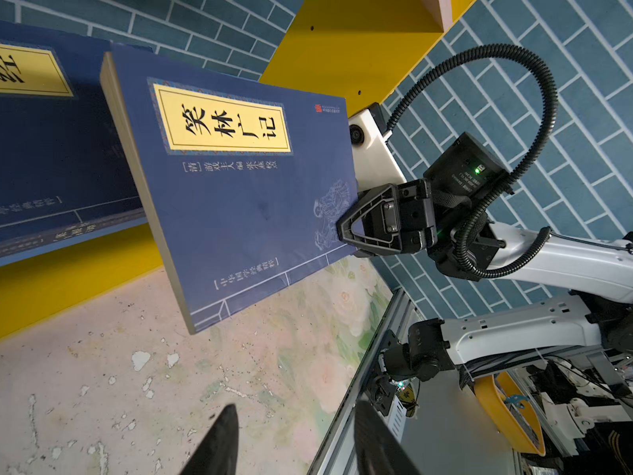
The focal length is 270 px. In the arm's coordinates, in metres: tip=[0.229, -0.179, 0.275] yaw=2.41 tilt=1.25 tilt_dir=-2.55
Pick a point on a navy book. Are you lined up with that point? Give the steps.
Navy book: pixel (238, 197)
Spot straight below the gripper: (122, 471)
Error right in the picture ≈ -0.030 m, ignoring height (the point only appears right of the landing spot because of the viewpoint)
Error up in the picture ≈ 0.108 m
Picture right, in the arm's axes = (cos(yaw), sin(yaw)) = (cos(2.41), sin(2.41)) = (-0.744, 0.668)
Picture up, in the arm's axes = (-sin(yaw), cos(yaw)) = (-0.668, -0.744)
Move = error right × picture right + error up × picture up = -0.030 × (-0.744, 0.668) + 0.108 × (-0.668, -0.744) = (-0.050, -0.100) m
Target = tip + move = (0.229, -0.179) + (-0.050, -0.100) = (0.179, -0.279) m
Length of the move = √((-0.050)² + (-0.100)²) = 0.112 m
Lined up (within 0.02 m)? 0.112 ≥ 0.02, so no
